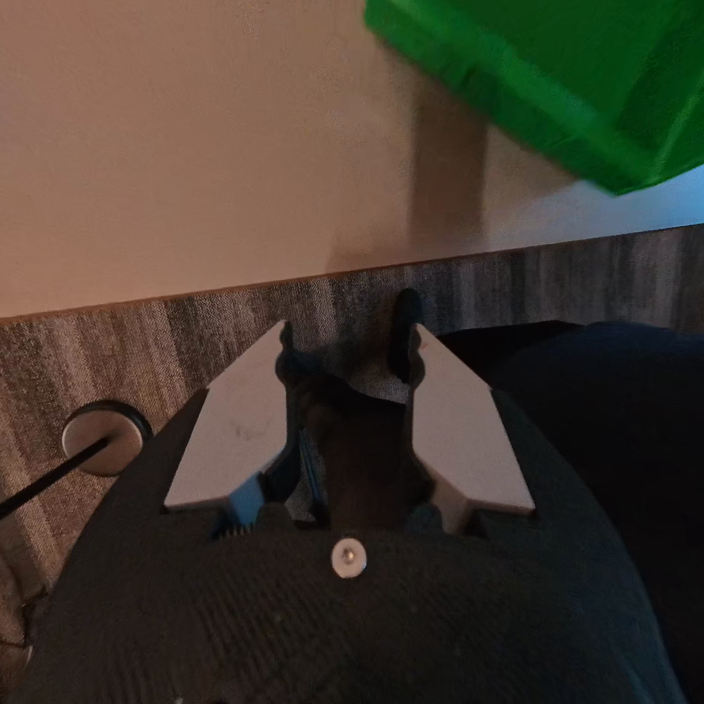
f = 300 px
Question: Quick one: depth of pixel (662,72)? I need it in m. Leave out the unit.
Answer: 0.205

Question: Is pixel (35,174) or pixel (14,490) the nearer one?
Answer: pixel (35,174)

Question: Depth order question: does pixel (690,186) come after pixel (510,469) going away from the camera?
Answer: yes

